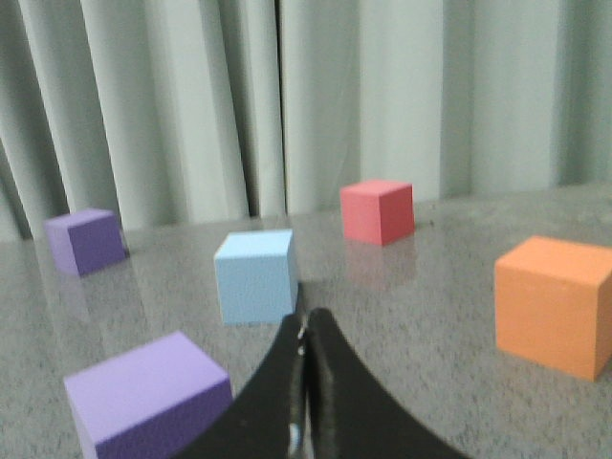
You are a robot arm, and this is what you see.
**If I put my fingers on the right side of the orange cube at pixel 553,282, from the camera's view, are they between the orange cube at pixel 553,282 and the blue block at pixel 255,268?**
no

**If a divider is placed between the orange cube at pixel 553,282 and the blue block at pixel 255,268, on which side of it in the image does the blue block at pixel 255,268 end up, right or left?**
left

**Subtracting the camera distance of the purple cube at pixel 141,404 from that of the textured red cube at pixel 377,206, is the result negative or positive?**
positive

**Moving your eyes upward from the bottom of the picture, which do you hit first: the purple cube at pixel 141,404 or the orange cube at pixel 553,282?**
the purple cube

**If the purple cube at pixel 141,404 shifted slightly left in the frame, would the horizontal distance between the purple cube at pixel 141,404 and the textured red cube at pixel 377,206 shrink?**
no

